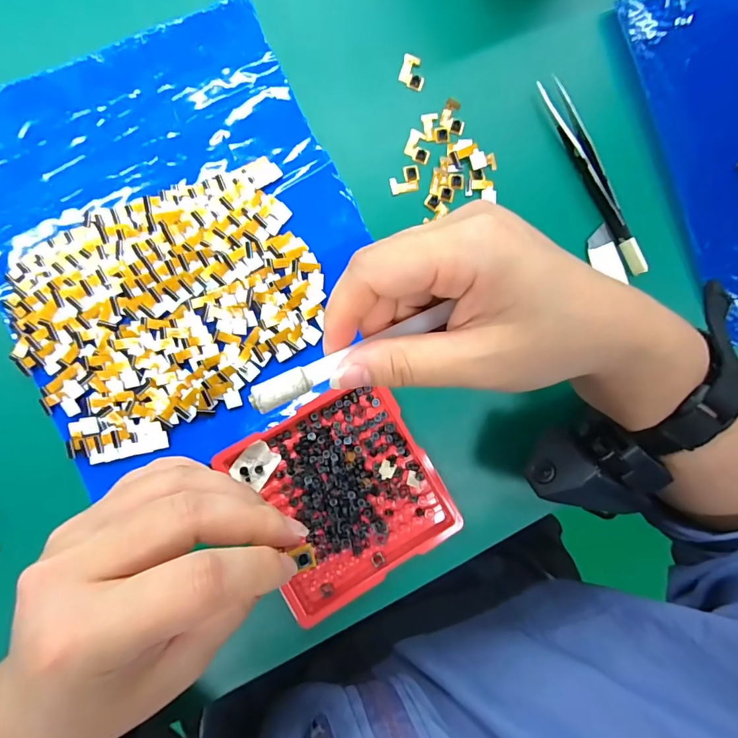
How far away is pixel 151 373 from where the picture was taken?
22.7cm

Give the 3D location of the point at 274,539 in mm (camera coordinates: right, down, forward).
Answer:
(-34, 62, 153)

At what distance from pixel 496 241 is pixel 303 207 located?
14.2 cm

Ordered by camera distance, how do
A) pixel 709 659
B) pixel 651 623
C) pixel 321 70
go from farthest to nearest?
pixel 321 70 → pixel 651 623 → pixel 709 659

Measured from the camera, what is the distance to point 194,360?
0.23 meters

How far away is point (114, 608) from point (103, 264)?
0.593 feet

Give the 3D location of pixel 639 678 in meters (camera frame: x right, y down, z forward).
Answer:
(0.129, 0.148, 0.202)

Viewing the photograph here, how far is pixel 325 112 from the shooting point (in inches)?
9.88

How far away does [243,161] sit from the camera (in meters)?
0.24

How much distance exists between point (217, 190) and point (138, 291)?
0.07 meters

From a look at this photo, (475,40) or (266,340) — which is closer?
(266,340)

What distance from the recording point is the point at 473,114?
0.26 metres

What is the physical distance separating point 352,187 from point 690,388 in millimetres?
194

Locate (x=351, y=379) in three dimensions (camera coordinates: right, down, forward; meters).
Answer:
(-0.006, 0.004, 0.156)

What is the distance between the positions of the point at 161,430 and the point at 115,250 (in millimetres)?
100

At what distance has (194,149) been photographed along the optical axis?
0.24 metres

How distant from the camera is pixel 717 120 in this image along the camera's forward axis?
0.28 metres

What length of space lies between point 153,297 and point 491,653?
0.28 metres

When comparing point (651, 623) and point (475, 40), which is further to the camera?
point (475, 40)

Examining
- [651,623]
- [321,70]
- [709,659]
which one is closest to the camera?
[709,659]

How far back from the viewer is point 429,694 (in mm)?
220

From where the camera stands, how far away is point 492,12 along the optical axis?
0.27 m
